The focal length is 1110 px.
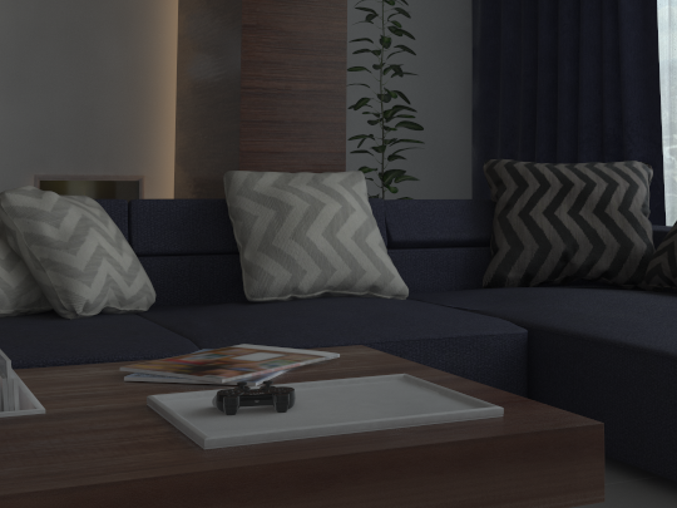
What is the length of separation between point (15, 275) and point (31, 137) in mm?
2512

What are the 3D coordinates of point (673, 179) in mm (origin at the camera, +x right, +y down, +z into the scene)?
(1403, -300, 4545)

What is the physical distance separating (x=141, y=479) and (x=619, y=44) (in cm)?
390

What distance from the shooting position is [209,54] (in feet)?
15.9

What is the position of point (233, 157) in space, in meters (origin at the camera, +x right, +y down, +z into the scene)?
(-0.42, -0.39, 4.51)

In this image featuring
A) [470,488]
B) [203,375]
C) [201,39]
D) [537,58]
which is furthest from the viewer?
[537,58]

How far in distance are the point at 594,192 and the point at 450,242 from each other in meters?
0.51

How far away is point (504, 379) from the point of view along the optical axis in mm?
2771

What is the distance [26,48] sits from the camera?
5.24 meters

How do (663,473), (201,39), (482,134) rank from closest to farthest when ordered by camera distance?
(663,473)
(201,39)
(482,134)

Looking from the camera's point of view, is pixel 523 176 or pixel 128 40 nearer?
pixel 523 176

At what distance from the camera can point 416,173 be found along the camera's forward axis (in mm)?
5892

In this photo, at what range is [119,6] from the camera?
5.38 meters

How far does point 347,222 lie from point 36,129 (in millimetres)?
2463

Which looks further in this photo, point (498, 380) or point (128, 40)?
point (128, 40)

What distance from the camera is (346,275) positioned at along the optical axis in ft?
10.7

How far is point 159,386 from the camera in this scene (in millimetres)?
1780

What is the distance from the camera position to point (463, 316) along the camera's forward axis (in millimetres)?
2930

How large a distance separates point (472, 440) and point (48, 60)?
14.2 feet

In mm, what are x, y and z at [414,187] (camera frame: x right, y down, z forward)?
(401, -350, 5890)

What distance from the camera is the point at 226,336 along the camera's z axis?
264 centimetres

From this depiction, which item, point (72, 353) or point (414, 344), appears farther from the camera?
point (414, 344)

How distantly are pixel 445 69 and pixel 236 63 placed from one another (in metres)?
1.77
